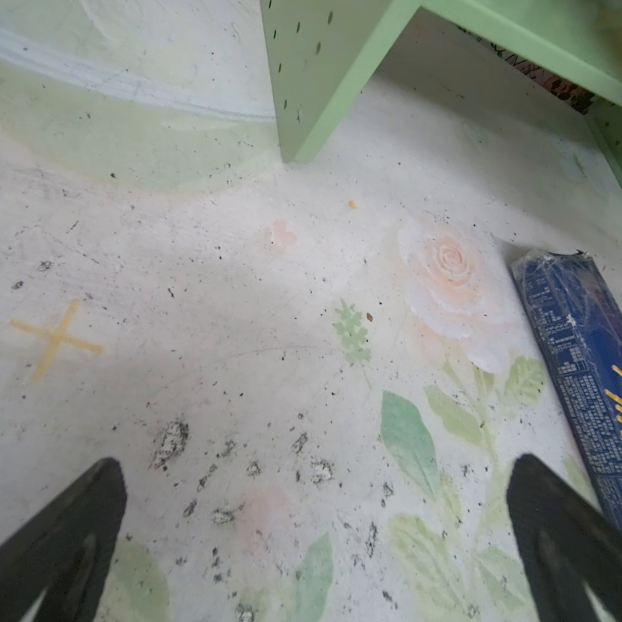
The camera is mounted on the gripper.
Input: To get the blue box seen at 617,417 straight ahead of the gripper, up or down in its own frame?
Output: down
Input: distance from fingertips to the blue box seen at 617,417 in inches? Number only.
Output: 10.0
